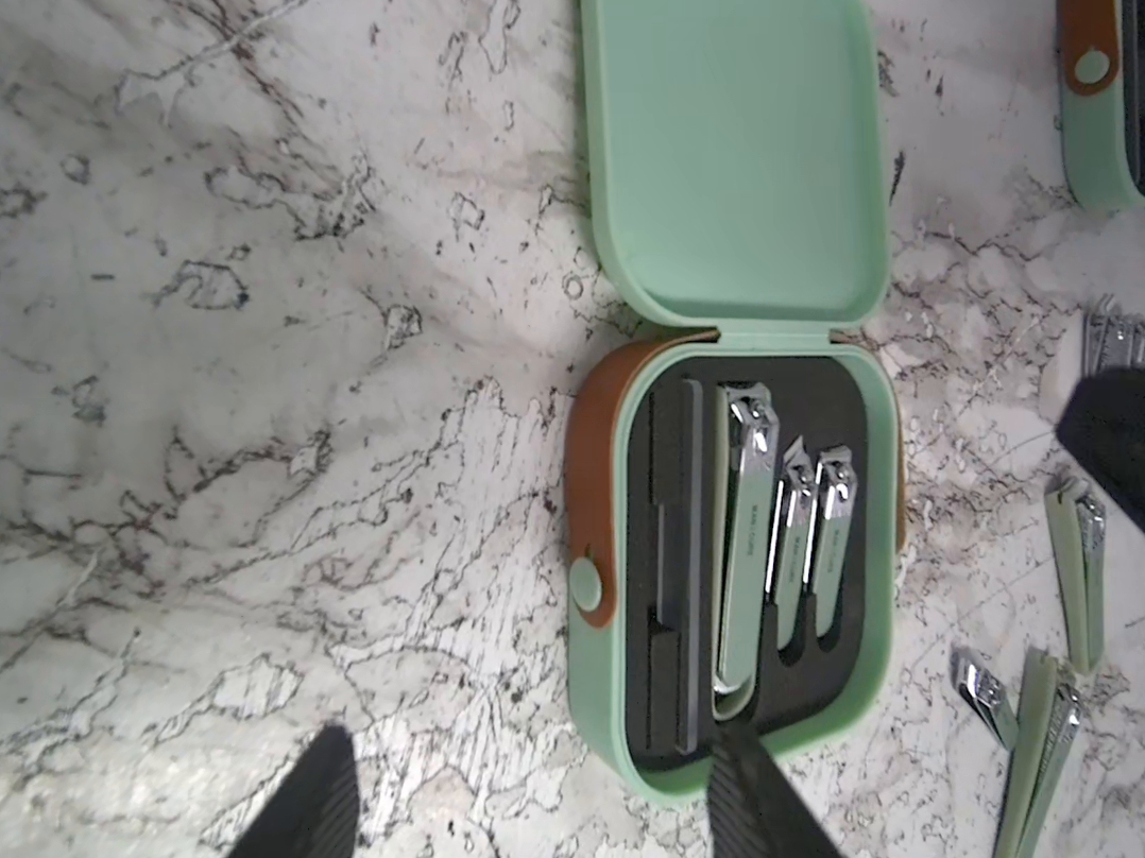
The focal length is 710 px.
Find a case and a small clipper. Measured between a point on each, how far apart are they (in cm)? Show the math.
Case: pixel (728, 31), depth ≈ 19.8 cm
Small clipper: pixel (749, 424), depth ≈ 18.3 cm
Offset across the image ≈ 10.1 cm
Depth offset = 19.8 − 18.3 = 1.5 cm
Total distance = √(offset across the image² + depth offset²) = √(10.1² + 1.5²) = 10.2 cm
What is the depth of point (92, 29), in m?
0.124
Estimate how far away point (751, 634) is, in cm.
19.2
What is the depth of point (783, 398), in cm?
19.4
